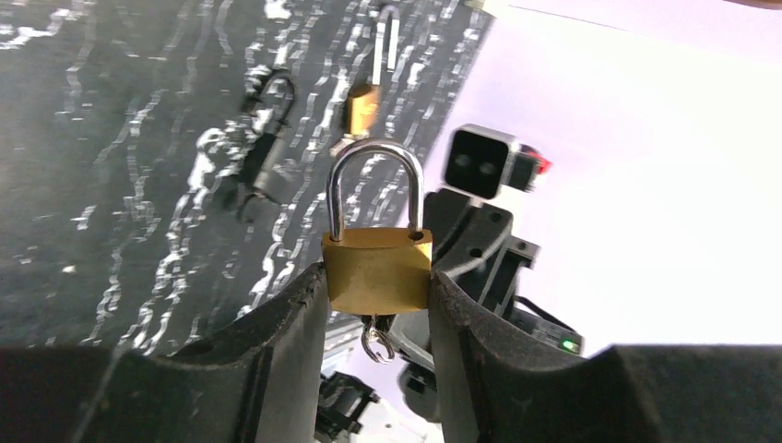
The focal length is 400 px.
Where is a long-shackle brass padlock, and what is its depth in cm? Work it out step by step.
Location: (375, 257)
Edges: (377, 138), (377, 315)
Size in the image = 315 - 138 = 177 px
Physical size: about 6.0 cm
Distance from the camera = focal length * physical size / size in the image = 400 * 6.0 / 177 = 13.6 cm
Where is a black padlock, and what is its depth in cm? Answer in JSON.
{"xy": [265, 177], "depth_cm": 33.5}
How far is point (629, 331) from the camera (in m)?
0.71
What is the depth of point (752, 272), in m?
0.67
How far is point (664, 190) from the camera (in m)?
0.71
